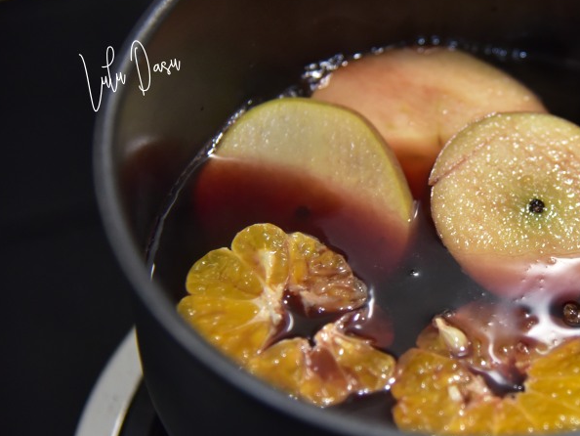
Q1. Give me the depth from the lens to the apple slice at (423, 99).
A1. 45.7 centimeters.

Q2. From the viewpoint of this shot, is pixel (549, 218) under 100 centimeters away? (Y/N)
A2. Y.

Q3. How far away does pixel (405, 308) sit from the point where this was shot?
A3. 40.6 centimeters.

